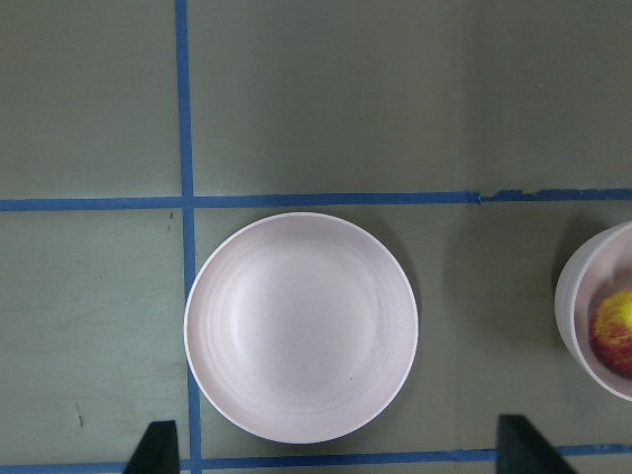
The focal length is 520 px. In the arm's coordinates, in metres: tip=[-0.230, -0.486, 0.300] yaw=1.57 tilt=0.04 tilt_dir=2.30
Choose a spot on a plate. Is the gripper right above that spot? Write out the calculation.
Plate: at (303, 327)
Going straight down, the gripper lands at: (296, 282)
Error right in the picture ≈ 0.006 m
Error up in the picture ≈ -0.041 m
Picture right, in the arm's axes = (cos(yaw), sin(yaw)) = (cos(1.57), sin(1.57)) = (0.001, 1.000)
Picture up, in the arm's axes = (-sin(yaw), cos(yaw)) = (-1.000, 0.001)
Move = error right × picture right + error up × picture up = 0.006 × (0.001, 1.000) + (-0.041) × (-1.000, 0.001) = (0.041, 0.006) m
Goal = tip + move = (-0.230, -0.486) + (0.041, 0.006) = (-0.189, -0.480) m
Distance to move = √(0.041² + 0.006²) = 0.041 m
Lined up (within 0.02 m)? 0.041 ≥ 0.02, so no
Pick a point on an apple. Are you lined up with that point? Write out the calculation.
Apple: at (620, 320)
Going straight down, the gripper lands at: (296, 282)
Error right in the picture ≈ 0.261 m
Error up in the picture ≈ -0.027 m
Picture right, in the arm's axes = (cos(yaw), sin(yaw)) = (cos(1.57), sin(1.57)) = (0.001, 1.000)
Picture up, in the arm's axes = (-sin(yaw), cos(yaw)) = (-1.000, 0.001)
Move = error right × picture right + error up × picture up = 0.261 × (0.001, 1.000) + (-0.027) × (-1.000, 0.001) = (0.027, 0.261) m
Goal = tip + move = (-0.230, -0.486) + (0.027, 0.261) = (-0.203, -0.225) m
Distance to move = √(0.027² + 0.261²) = 0.262 m
Lined up (within 0.02 m)? 0.262 ≥ 0.02, so no
